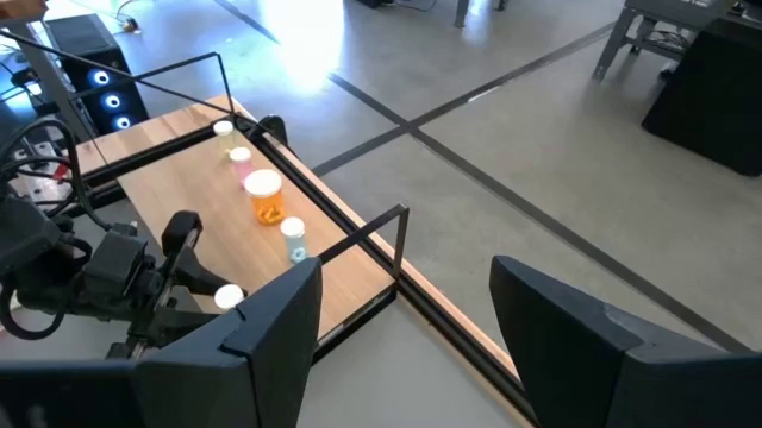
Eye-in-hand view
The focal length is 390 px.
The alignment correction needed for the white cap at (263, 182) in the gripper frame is 15 cm to the left and 8 cm down.
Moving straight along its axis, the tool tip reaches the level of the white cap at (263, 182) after 37 cm.
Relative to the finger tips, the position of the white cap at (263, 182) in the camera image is higher.
